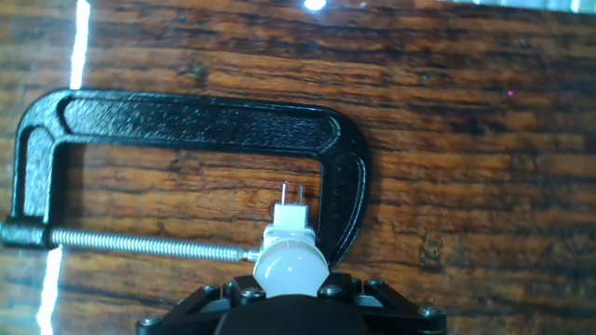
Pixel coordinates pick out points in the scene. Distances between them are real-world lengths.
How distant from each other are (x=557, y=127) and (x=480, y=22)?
107mm

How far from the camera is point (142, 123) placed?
0.347m

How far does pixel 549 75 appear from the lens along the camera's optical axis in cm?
34.9

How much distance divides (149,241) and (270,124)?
0.137m

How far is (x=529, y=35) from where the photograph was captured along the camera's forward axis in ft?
1.142

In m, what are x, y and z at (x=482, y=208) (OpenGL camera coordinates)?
(0.153, -0.038, -0.356)

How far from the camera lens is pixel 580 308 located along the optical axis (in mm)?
357

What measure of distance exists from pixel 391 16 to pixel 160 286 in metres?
0.302

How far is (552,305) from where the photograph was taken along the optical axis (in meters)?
0.358

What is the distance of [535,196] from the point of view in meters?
0.354

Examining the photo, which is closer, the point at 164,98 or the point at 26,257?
the point at 164,98

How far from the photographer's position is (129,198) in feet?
1.193

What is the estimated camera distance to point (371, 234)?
1.179ft

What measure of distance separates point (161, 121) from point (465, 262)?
281mm

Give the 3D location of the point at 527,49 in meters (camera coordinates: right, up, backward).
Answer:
(0.187, 0.094, -0.348)

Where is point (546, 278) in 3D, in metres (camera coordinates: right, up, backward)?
(0.207, -0.097, -0.357)

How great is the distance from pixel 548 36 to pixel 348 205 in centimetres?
21.5

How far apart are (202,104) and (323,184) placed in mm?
119

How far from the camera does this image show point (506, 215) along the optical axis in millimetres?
355
